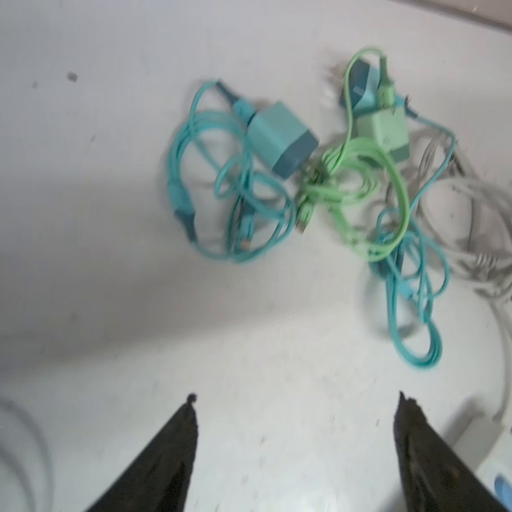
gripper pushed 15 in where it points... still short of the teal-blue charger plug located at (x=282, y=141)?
no
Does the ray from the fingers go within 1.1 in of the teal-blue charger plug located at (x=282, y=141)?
no
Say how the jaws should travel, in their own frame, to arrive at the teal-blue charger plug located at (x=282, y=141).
0.2 in to the left, 2.3 in up, 6.5 in forward
